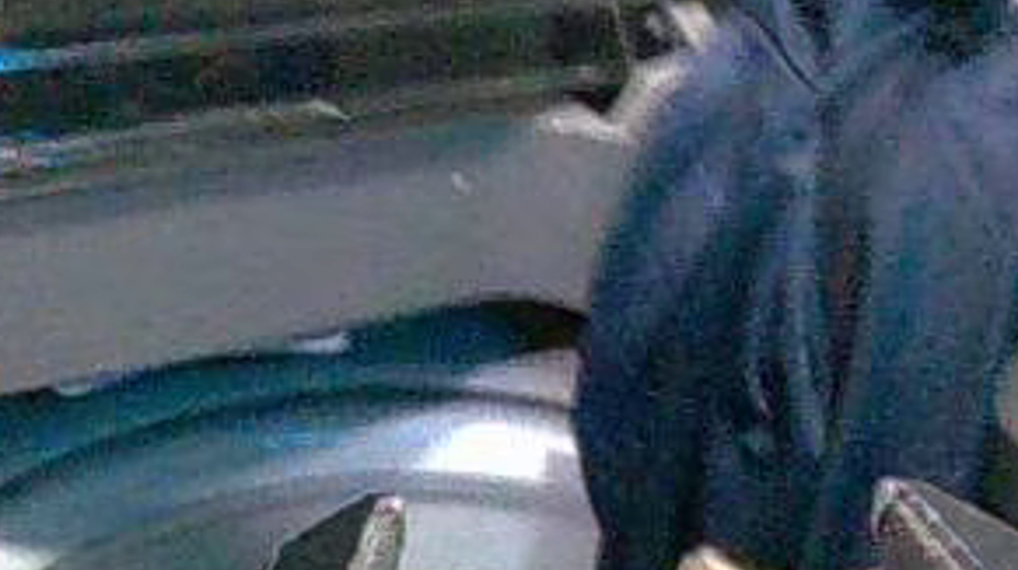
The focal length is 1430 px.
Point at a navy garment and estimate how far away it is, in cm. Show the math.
Pixel: (876, 187)
Edges: (638, 162), (985, 440)
Span in the image = √((985 - 638)² + (440 - 162)²) = 445 px
Real span ≈ 14.1 cm
Depth = focal length · real span / span in the image = 1430 · 14.1 / 445 = 45.3 cm
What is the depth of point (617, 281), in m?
0.47
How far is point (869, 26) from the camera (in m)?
0.44
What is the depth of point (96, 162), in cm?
41.7
